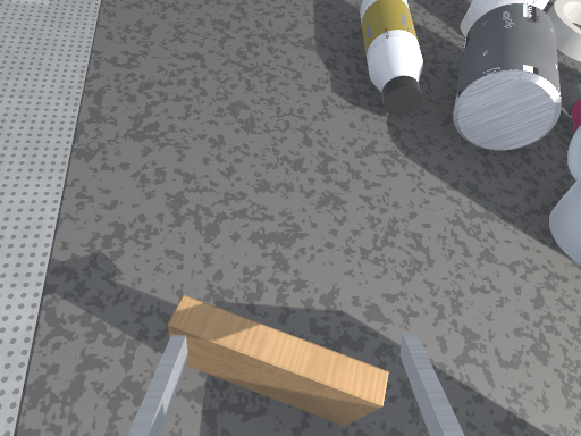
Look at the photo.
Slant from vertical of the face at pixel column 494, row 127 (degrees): 0°
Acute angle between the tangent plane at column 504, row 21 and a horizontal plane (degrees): 34°
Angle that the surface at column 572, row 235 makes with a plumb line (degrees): 8°
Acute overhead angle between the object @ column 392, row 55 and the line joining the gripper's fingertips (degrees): 89°
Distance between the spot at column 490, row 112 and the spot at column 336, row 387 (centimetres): 25.2 centimetres
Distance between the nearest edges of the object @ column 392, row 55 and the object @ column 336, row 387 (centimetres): 21.9 centimetres
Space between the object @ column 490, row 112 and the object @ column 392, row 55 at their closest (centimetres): 2.6 centimetres
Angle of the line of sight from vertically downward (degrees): 35°
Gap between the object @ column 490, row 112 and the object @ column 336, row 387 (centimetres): 22.9 centimetres
